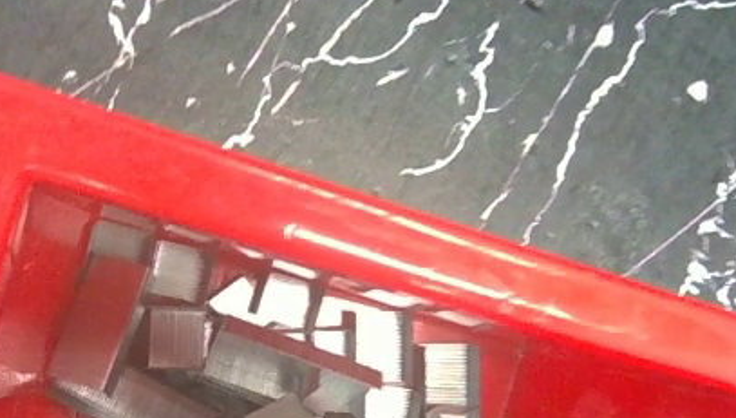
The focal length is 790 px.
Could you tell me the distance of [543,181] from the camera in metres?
0.19

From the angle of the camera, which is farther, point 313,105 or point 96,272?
point 313,105

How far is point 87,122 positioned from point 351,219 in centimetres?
3.3

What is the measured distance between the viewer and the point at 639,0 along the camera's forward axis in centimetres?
19.5

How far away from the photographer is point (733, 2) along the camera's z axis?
201mm

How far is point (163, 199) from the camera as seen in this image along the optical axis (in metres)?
0.09

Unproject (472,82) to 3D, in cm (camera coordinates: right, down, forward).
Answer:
(2.3, -2.8, 18.4)

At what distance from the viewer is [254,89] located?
172 millimetres

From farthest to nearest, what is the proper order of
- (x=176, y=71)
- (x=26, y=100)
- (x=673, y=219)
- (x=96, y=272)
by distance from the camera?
(x=673, y=219), (x=176, y=71), (x=96, y=272), (x=26, y=100)

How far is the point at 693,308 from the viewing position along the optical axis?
106mm

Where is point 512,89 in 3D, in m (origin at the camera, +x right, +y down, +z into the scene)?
(0.032, -0.026, 0.186)

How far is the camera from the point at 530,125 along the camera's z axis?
187mm

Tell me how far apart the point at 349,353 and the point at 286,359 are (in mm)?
14

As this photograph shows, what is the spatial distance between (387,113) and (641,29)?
0.06 m

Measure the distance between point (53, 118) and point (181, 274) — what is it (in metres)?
0.07

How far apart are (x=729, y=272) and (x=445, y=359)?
77 millimetres

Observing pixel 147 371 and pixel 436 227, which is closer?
pixel 436 227

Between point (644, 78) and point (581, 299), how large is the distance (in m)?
0.11

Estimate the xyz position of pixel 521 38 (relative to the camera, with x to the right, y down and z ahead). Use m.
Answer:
(0.034, -0.038, 0.188)

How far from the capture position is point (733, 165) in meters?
0.20

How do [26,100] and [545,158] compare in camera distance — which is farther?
[545,158]

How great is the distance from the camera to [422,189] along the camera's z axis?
0.18 metres

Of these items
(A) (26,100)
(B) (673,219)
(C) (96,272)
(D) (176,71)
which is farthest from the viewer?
(B) (673,219)
